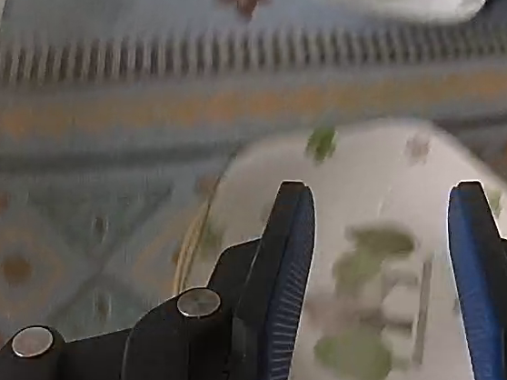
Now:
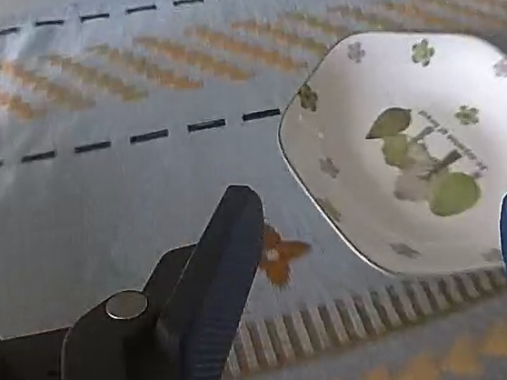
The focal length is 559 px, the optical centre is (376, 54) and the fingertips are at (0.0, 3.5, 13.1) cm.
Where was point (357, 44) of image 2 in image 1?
out of view
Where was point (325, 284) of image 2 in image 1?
[280, 24]
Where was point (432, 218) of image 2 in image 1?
out of view
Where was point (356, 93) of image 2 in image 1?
out of view
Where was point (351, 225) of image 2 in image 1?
out of view
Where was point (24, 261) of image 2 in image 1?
out of view
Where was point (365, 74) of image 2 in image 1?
out of view
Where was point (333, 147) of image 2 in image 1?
out of view
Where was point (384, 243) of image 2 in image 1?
[332, 0]
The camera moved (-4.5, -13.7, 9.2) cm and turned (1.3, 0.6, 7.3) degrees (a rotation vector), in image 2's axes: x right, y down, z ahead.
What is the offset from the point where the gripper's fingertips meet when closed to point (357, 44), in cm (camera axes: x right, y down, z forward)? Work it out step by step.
In image 1: out of view, so can't triangulate
Depth by eye ≈ 39.2 cm
Right of the camera = (x - centre x) * depth / focal length = (357 - 376) * 39.2 / 559 = -1.3 cm
Down from the camera = (y - centre y) * depth / focal length = (44 - 54) * 39.2 / 559 = -0.7 cm
Offset = (right, down, depth) - fingertips = (-1.3, -0.7, 39.2) - (0.0, 3.5, 13.1) = (-1.3, -4.2, 26.1) cm
If I closed now, would that point be between the fingertips? no
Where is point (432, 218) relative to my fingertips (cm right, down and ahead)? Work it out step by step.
In image 1: out of view, so can't triangulate
Depth by eye ≈ 33.6 cm
Right of the camera ≈ 3.4 cm
Down from the camera ≈ 10.2 cm
Offset = (right, down, depth) - fingertips = (3.4, 10.2, 33.6) - (0.0, 3.5, 13.1) = (3.4, 6.7, 20.5) cm
If I closed now, would that point be between the fingertips? no
